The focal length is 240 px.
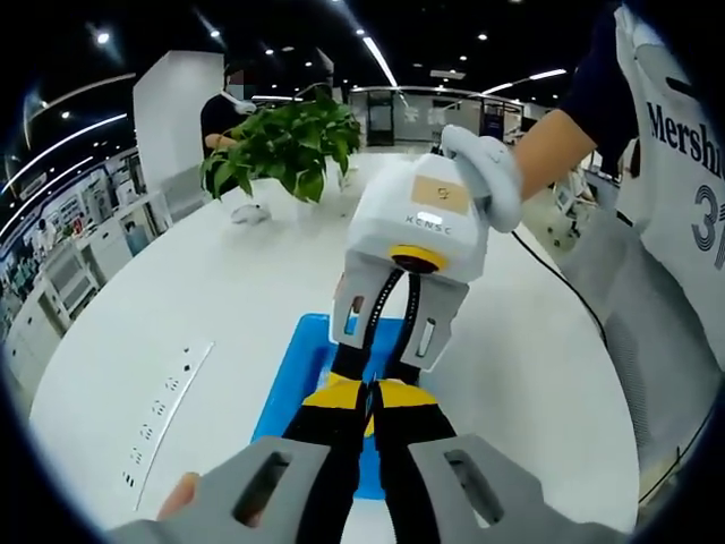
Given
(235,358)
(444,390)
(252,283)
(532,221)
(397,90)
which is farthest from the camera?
(397,90)

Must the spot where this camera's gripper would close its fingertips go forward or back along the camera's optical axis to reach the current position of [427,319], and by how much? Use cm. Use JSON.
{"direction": "forward", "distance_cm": 3.4}

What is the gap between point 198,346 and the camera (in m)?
0.266

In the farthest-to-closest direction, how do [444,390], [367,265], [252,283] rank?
[252,283] > [444,390] > [367,265]

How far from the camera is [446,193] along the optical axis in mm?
99

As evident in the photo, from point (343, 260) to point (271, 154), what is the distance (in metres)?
0.271

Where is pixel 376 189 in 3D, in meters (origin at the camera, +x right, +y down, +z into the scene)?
(0.004, -0.039, 0.105)

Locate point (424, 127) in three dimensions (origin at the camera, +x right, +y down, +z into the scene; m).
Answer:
(1.500, -3.975, 5.484)

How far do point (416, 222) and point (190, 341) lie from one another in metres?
0.348

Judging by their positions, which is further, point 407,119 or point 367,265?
point 407,119

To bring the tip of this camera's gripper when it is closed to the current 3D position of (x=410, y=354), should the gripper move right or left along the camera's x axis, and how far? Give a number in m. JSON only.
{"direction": "right", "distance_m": 0.024}

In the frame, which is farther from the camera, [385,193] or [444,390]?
[444,390]

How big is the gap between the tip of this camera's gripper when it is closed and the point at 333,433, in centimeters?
5.2

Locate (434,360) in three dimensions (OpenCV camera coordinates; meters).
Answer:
(0.043, 0.056, 0.146)

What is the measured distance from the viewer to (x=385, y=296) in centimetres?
16.1

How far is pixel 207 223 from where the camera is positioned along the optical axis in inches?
25.50

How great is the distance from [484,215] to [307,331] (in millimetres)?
203

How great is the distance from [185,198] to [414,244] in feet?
8.155

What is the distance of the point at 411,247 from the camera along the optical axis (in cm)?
10.3

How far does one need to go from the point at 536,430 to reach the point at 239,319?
39.9cm

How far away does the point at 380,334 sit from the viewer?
0.796 feet

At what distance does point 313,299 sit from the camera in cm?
34.4

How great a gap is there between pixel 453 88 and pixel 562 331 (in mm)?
6934

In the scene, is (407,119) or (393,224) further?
(407,119)

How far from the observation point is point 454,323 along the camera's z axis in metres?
0.295

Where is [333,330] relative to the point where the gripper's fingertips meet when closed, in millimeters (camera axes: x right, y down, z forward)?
(-27, -22, 41)

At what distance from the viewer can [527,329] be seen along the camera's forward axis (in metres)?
0.272
